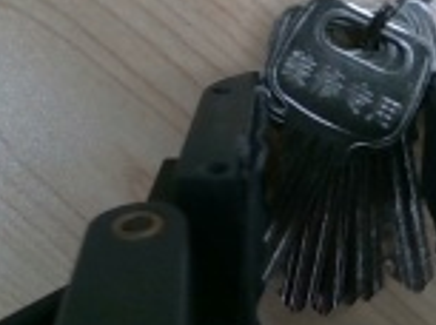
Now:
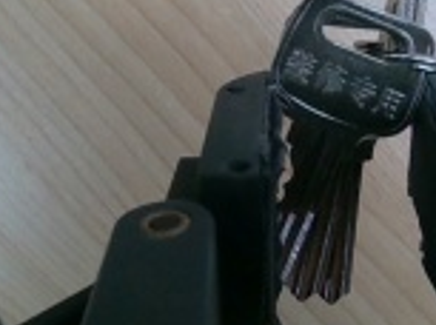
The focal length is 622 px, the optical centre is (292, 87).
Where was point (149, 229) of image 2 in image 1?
on the gripper
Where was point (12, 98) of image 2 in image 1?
out of view
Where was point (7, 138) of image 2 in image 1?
out of view
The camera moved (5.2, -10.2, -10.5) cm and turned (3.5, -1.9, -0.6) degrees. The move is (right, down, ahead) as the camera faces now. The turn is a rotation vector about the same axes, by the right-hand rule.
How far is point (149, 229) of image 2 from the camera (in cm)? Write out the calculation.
Same point in image 1: it moves with the camera, so can't triangulate
Depth ≈ 7.1 cm
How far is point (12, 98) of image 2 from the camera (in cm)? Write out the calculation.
Same point in image 1: out of view, so can't triangulate
Depth ≈ 21.6 cm
